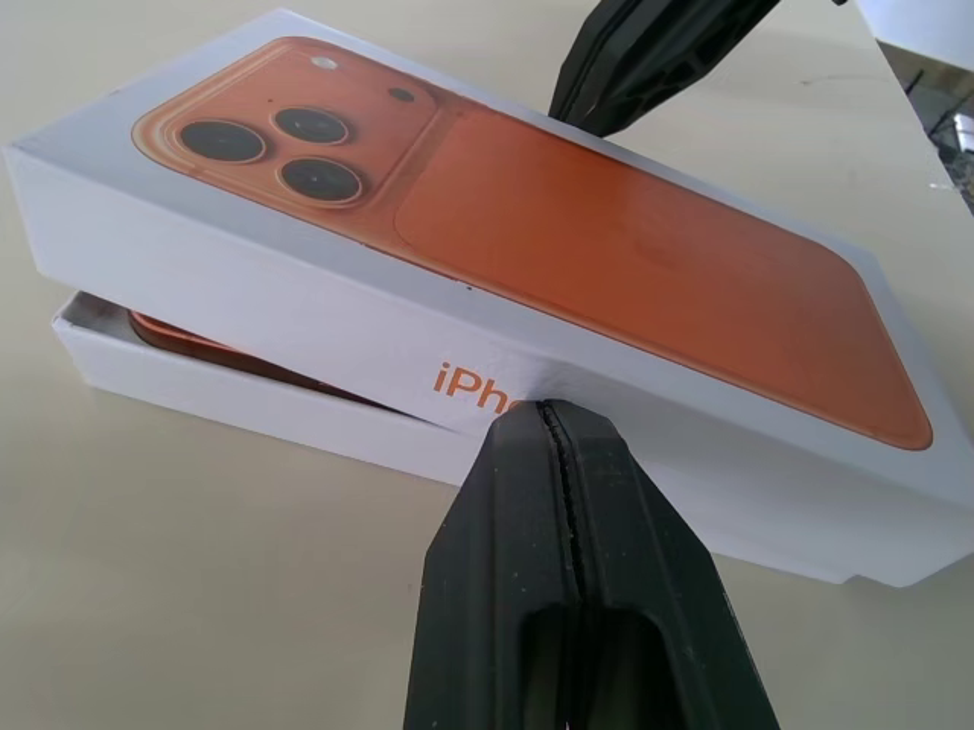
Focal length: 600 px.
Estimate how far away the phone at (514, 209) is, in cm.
12.6
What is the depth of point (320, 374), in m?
0.107
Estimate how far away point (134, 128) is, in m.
0.102
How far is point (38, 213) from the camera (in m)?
0.096
